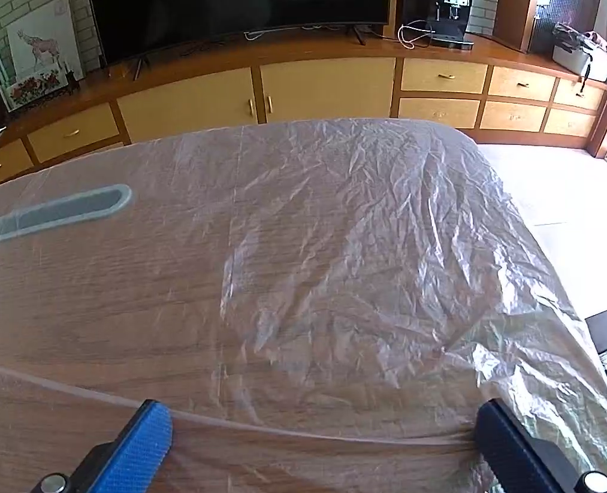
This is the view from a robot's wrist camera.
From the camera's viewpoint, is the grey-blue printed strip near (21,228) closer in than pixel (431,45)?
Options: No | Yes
Yes
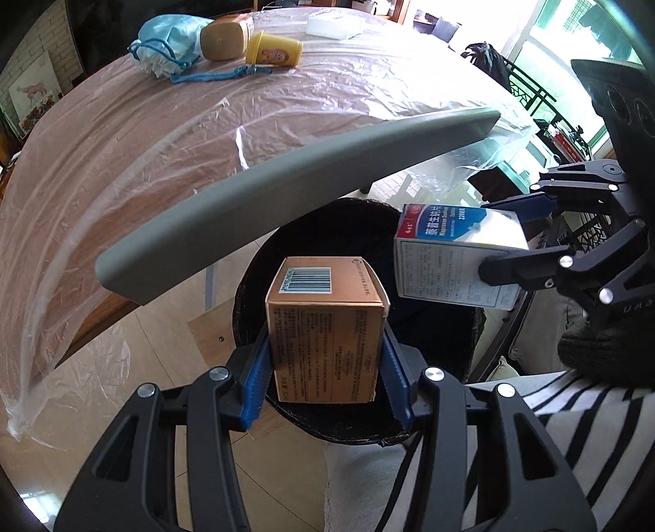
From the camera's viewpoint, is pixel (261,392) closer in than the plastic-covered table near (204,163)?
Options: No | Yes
Yes
